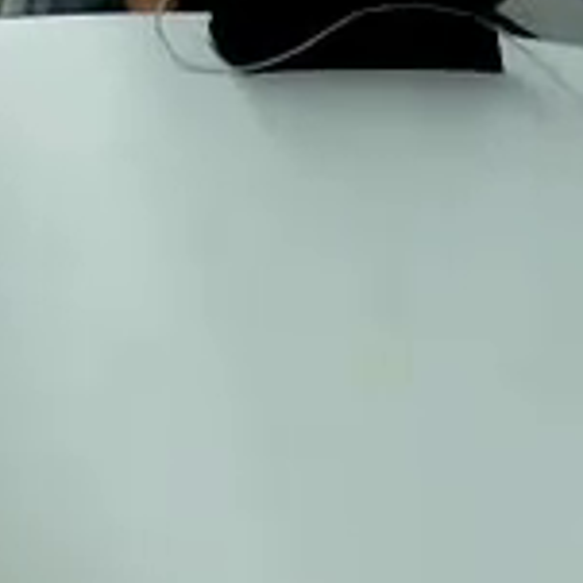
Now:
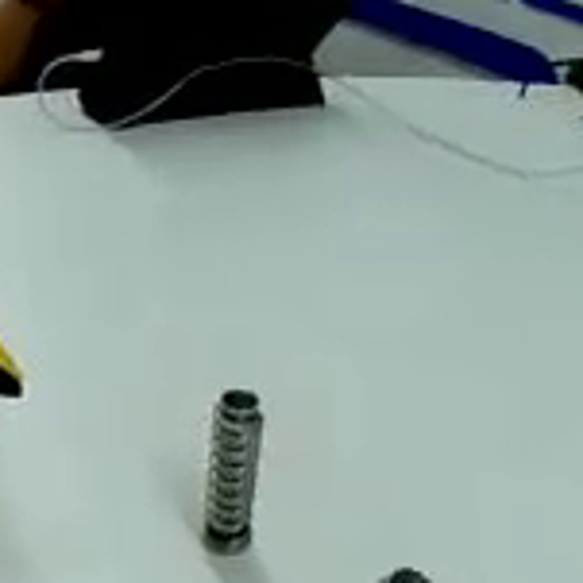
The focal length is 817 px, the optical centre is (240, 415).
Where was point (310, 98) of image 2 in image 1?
[485, 62]
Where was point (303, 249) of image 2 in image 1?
[453, 286]
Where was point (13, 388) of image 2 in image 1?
out of view
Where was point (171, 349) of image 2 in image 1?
[252, 437]
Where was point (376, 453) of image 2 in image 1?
out of view
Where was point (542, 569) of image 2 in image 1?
out of view
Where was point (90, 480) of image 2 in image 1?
out of view
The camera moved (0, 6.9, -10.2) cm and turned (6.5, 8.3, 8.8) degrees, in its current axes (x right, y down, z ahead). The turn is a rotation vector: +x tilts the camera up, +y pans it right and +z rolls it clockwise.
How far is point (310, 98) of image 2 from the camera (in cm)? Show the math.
Same point in image 1: (485, 62)
Lens distortion: too large to triangulate
Depth by eye: about 72.4 cm
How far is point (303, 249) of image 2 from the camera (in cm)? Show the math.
Same point in image 1: (453, 286)
Lens distortion: too large to triangulate
Depth by eye: about 46.1 cm
